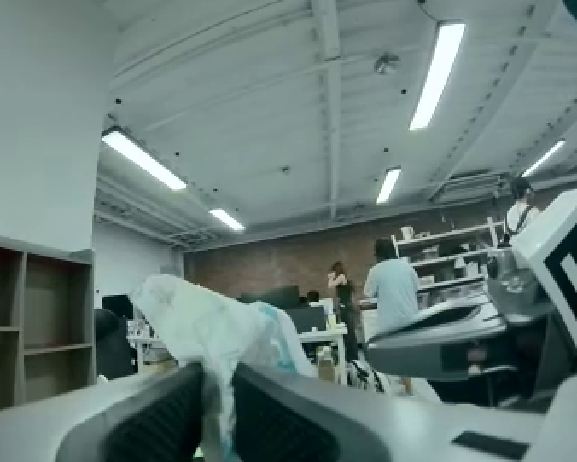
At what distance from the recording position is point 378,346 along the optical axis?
0.19 metres

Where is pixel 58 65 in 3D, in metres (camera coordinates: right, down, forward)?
(-0.931, -0.758, 0.706)

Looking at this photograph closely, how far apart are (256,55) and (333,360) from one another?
2833mm

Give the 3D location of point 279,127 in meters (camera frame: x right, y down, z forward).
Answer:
(-0.068, -1.151, 2.781)

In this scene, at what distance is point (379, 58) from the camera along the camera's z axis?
1.70 meters

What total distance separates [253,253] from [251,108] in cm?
334.2

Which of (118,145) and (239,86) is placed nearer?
(118,145)

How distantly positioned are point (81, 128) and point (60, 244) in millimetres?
549

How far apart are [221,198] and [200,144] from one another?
1570mm

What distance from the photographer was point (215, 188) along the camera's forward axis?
12.793 feet

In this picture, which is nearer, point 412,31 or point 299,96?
point 412,31

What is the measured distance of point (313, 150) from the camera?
337.5 centimetres

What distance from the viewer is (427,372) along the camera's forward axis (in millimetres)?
164

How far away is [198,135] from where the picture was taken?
103.05 inches

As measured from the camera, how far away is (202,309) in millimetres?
102

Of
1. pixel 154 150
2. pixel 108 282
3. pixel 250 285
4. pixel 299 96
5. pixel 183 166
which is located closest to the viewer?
pixel 299 96

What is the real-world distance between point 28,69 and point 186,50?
4.385ft

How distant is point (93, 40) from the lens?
93.1 centimetres

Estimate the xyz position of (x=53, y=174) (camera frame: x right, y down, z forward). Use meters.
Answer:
(-0.839, -0.223, 0.673)

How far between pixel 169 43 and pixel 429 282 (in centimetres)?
517.2

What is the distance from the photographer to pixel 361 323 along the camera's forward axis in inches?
183.86

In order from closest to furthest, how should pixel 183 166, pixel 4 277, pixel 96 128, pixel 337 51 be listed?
pixel 4 277
pixel 96 128
pixel 337 51
pixel 183 166

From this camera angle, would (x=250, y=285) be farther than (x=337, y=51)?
Yes
